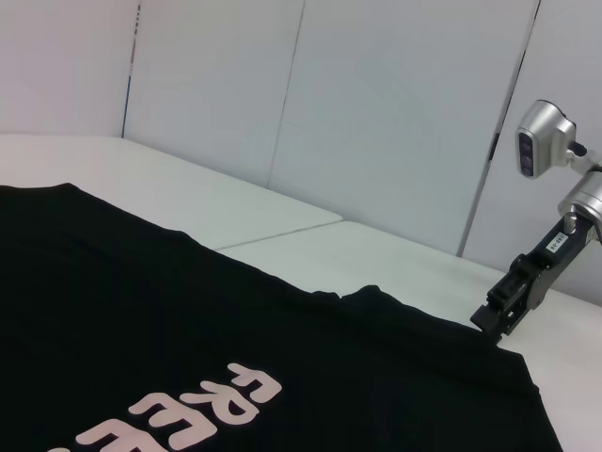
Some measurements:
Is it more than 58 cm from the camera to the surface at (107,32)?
yes
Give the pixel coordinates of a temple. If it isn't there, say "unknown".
unknown
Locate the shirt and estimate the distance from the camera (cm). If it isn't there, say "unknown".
(189,340), 45 cm
